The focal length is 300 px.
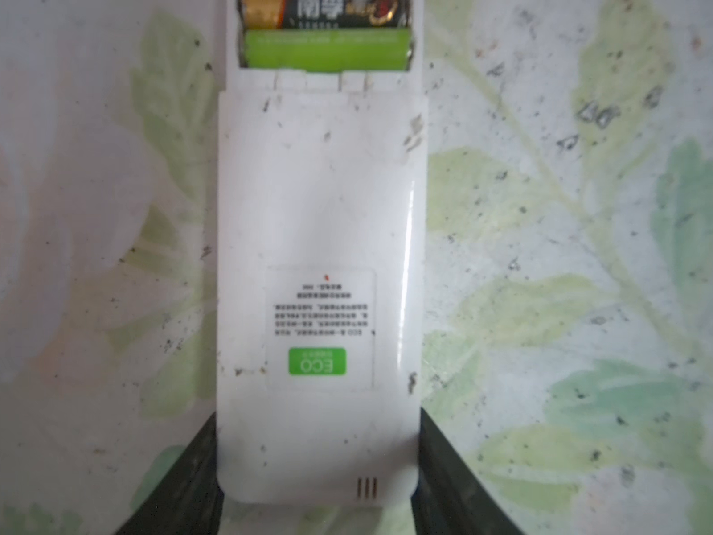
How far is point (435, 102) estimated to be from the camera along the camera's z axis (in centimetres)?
9.4

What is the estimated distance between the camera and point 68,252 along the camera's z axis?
84mm

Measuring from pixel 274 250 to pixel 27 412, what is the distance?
99 mm

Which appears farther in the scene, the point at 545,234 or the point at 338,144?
the point at 545,234

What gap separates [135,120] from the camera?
8.3 cm

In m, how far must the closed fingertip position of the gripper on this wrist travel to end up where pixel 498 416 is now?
0.058

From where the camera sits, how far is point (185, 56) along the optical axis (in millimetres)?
84

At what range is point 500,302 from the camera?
0.330ft

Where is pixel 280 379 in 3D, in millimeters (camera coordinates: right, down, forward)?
(-21, 28, 80)

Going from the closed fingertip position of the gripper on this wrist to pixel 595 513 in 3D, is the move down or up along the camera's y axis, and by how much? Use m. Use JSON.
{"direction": "down", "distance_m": 0.026}

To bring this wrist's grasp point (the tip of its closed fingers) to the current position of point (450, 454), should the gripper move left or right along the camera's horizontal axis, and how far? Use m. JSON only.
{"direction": "right", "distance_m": 0.036}

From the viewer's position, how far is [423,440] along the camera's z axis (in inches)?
3.41

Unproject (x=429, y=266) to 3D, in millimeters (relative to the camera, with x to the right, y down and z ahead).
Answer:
(22, -1, 97)

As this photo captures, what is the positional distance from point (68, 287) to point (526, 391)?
149 mm

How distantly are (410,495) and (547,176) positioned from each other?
0.315 ft

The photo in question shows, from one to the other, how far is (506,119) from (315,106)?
0.059 meters

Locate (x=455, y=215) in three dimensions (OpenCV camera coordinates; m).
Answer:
(0.030, -0.015, 0.097)

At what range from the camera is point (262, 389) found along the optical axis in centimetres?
8.0

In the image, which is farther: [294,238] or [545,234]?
[545,234]

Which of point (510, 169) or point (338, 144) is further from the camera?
point (510, 169)

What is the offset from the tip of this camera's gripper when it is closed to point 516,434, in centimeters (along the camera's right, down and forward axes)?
(6.3, 0.2, 1.0)

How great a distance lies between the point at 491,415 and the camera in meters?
0.103

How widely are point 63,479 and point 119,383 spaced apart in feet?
0.119

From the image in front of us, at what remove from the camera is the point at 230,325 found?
3.07 inches

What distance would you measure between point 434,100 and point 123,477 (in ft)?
0.493
